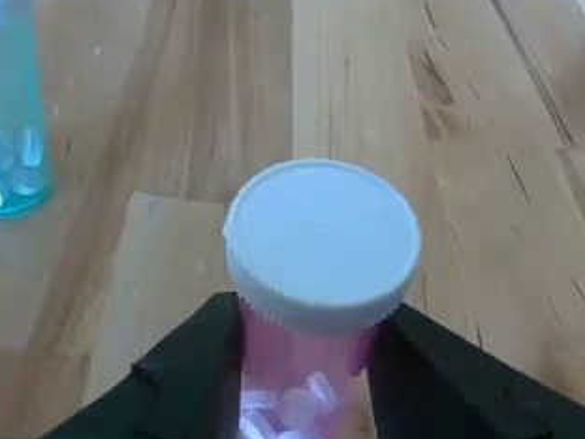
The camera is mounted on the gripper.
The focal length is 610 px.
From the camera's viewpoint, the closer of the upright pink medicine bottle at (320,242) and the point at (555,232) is the upright pink medicine bottle at (320,242).
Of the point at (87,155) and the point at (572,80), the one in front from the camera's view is the point at (87,155).
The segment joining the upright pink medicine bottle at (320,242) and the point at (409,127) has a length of 5.0 inches.
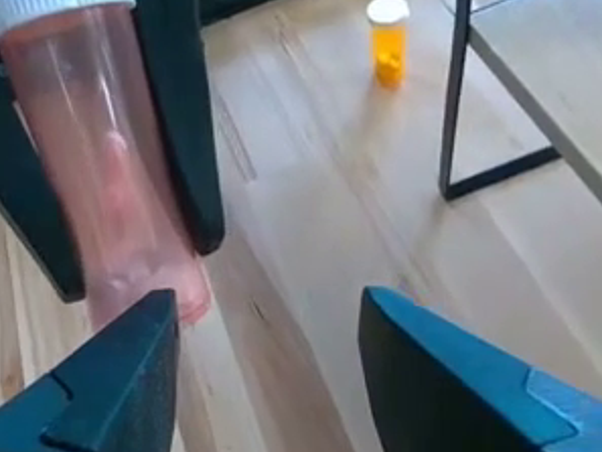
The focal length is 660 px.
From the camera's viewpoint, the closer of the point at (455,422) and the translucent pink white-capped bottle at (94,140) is the point at (455,422).
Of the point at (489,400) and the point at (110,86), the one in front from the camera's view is the point at (489,400).
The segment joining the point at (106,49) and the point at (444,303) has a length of 12.7 inches.
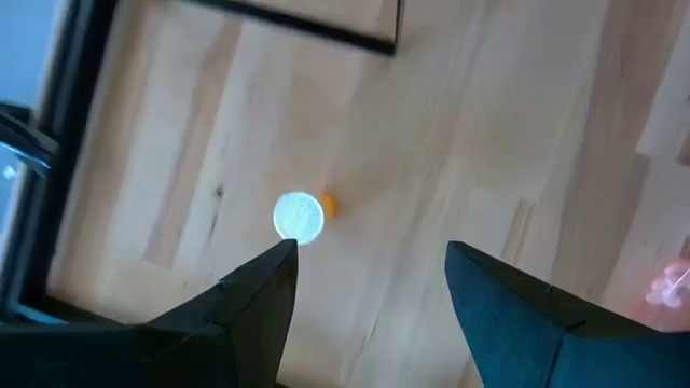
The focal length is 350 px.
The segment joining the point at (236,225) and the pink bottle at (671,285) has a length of 11.6 inches.
